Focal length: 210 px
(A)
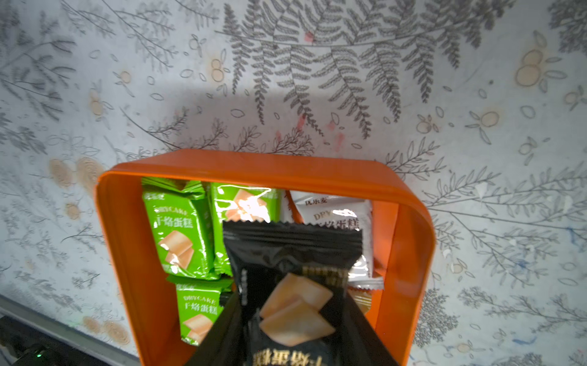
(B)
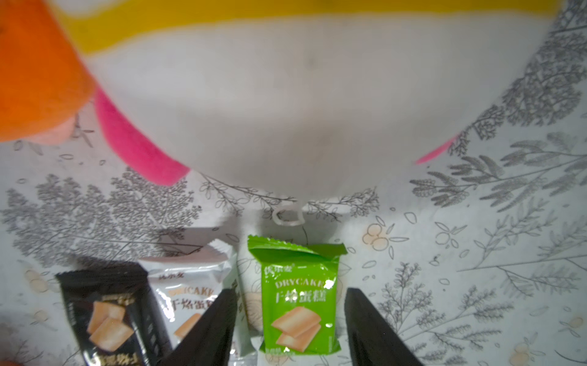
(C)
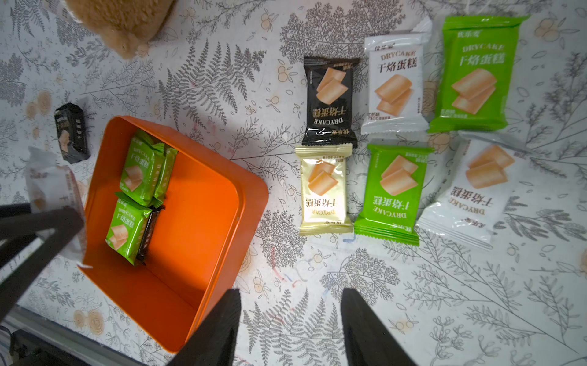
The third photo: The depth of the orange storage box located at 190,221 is 10.4 inches.
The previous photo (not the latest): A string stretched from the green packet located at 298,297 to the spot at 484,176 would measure 4.7 inches.
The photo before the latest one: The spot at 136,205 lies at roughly 4.7 inches from the camera.
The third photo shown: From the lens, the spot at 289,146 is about 8.8 inches away.
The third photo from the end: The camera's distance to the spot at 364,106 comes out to 5.1 inches.
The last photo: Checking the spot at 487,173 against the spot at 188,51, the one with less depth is the spot at 487,173.
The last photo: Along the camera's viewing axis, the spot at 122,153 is 9.8 inches out.
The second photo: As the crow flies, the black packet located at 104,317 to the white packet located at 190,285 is 2.3 inches.
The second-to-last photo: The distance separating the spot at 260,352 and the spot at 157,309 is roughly 2.9 inches.
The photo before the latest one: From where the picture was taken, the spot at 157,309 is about 5.3 inches away.
